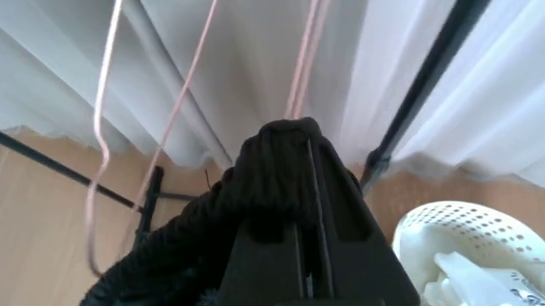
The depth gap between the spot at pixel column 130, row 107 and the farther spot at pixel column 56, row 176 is 52 centimeters.
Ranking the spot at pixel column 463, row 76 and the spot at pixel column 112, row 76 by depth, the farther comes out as the spot at pixel column 112, row 76.
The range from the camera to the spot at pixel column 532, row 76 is 65 centimeters.
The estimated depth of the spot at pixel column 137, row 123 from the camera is 112 centimeters.
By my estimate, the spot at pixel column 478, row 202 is 124 centimeters from the camera.
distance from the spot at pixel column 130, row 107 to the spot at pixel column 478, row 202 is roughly 129 centimeters
